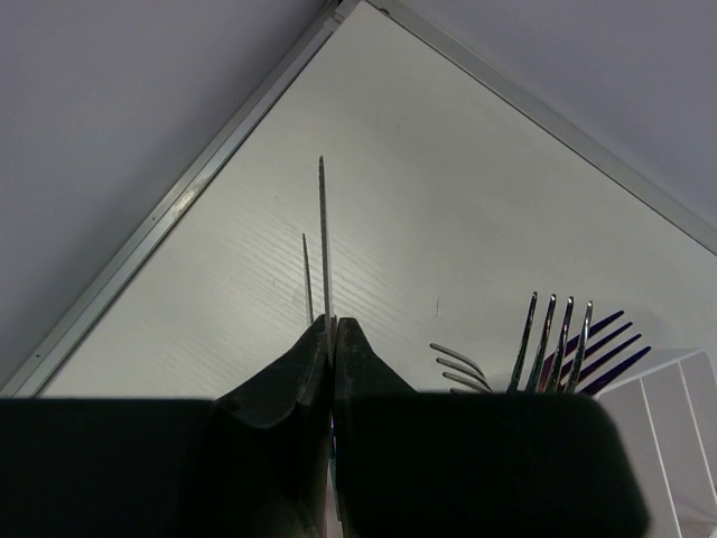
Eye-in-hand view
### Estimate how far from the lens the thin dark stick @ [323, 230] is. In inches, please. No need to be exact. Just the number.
13

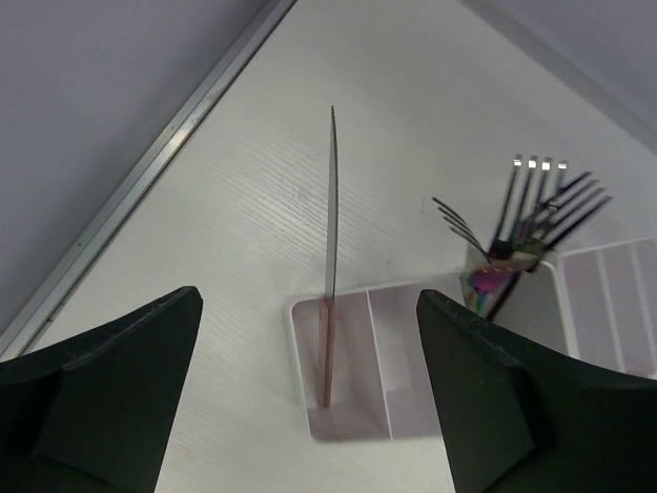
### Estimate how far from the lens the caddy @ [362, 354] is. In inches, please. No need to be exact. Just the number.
11

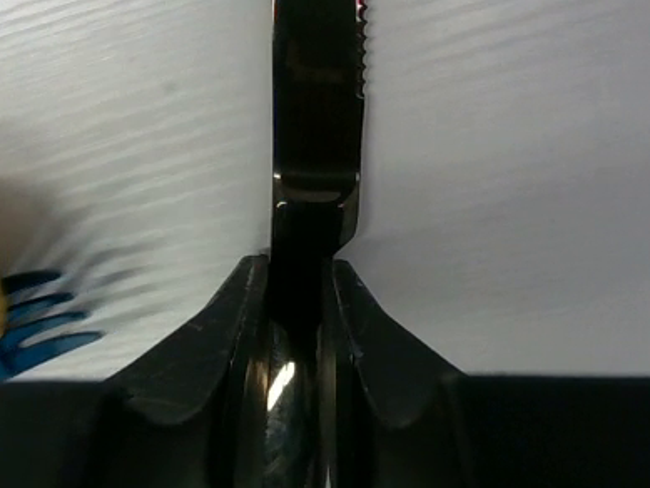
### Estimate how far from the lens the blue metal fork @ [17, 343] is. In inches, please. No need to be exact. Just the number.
6

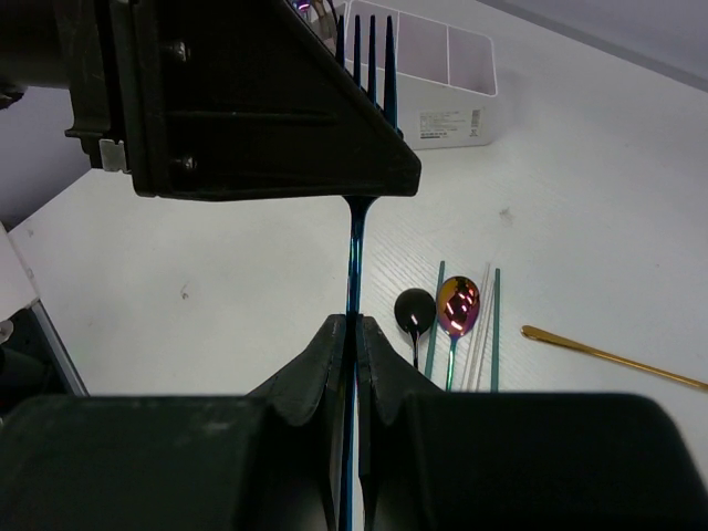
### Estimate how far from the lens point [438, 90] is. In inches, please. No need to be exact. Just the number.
17

